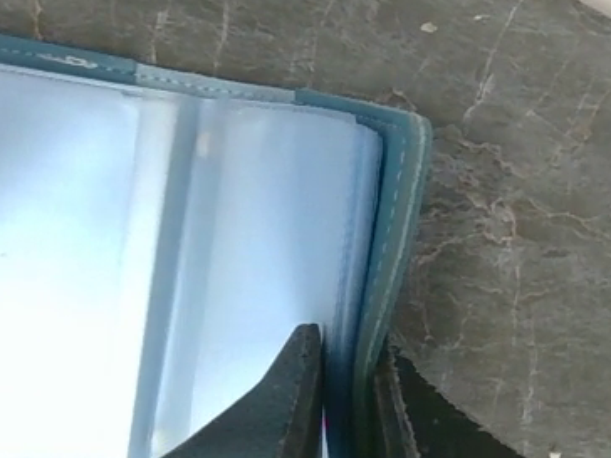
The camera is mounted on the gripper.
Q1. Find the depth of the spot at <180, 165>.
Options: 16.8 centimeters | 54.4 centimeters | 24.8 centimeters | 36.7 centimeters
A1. 16.8 centimeters

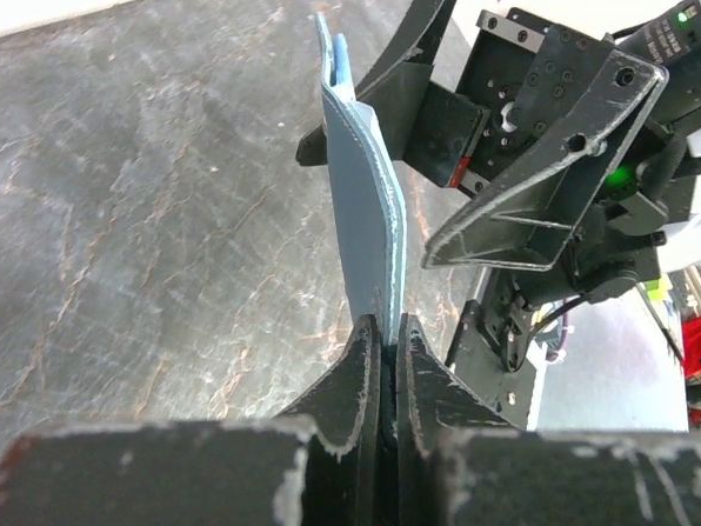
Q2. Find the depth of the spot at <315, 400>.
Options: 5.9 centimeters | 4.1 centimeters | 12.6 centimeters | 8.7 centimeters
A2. 8.7 centimeters

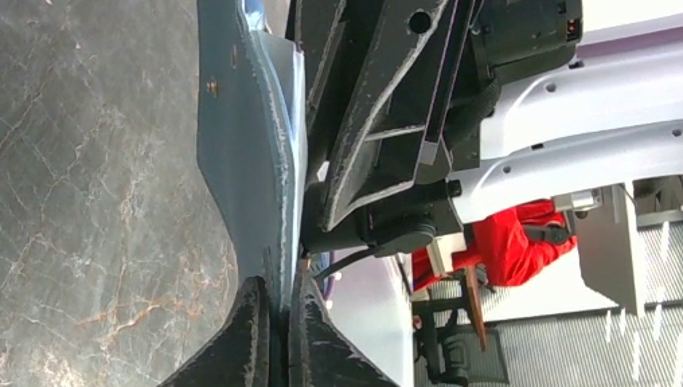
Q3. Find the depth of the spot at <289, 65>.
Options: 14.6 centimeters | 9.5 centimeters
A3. 14.6 centimeters

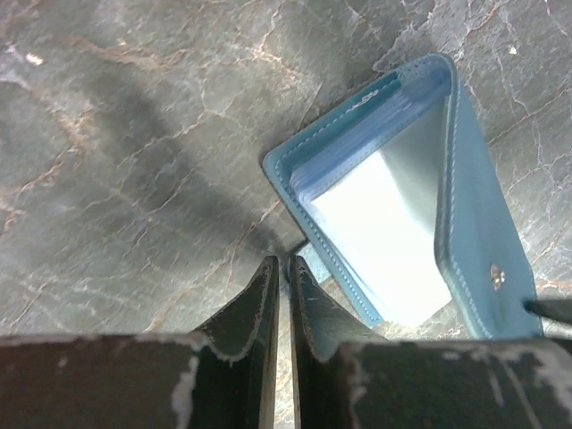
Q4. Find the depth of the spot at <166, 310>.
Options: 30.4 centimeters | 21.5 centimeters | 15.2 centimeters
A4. 15.2 centimeters

